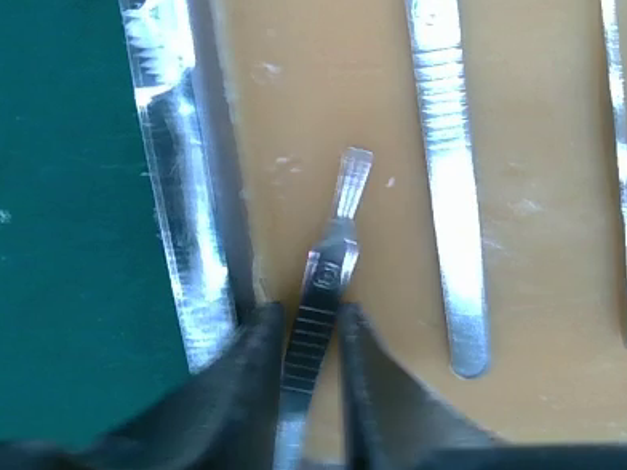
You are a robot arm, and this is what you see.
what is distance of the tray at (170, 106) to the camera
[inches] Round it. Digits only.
5
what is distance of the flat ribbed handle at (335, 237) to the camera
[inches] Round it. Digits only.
6
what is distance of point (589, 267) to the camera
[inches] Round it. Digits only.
5
